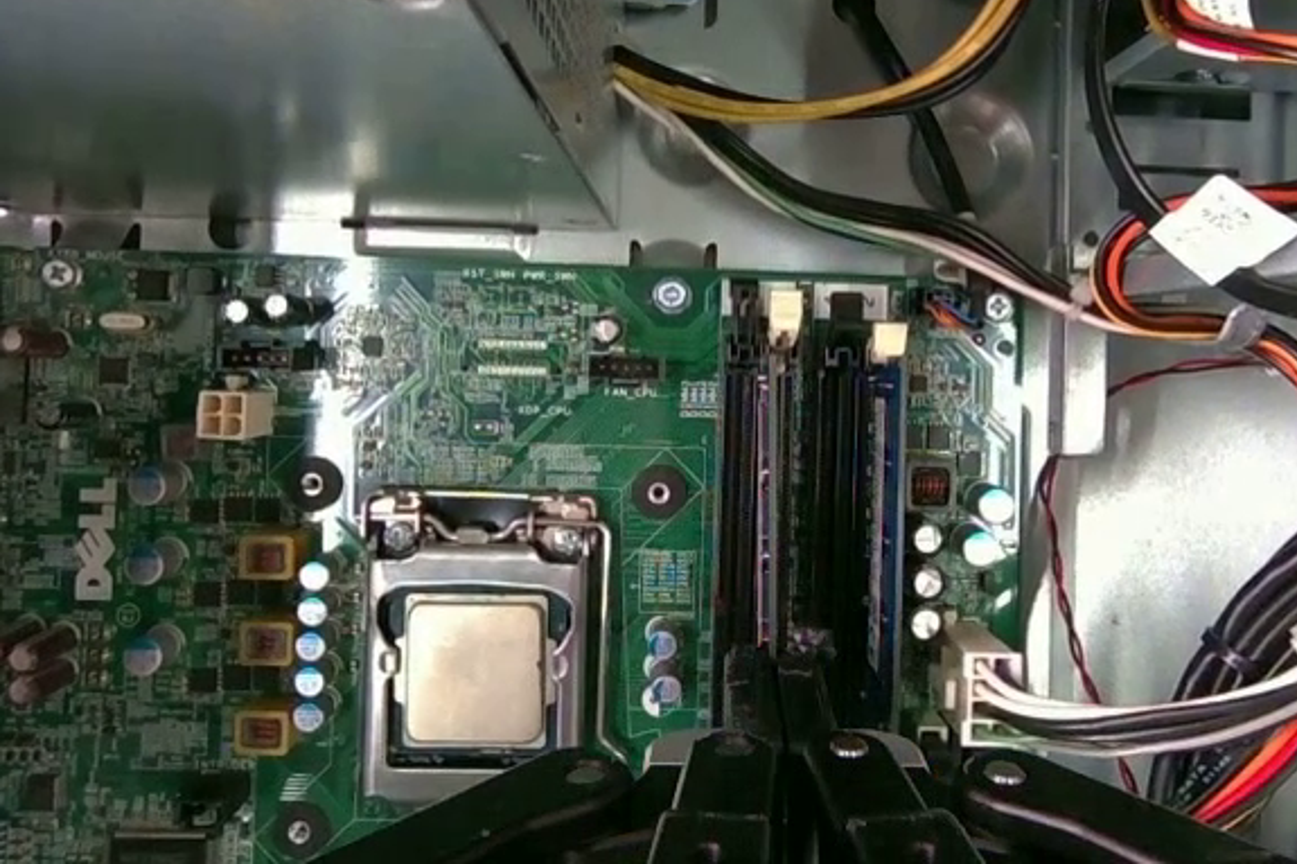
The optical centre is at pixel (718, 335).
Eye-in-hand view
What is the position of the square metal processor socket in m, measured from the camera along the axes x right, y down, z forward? (-0.052, 0.067, 0.188)
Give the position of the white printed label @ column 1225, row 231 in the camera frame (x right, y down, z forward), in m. (0.073, -0.015, 0.128)
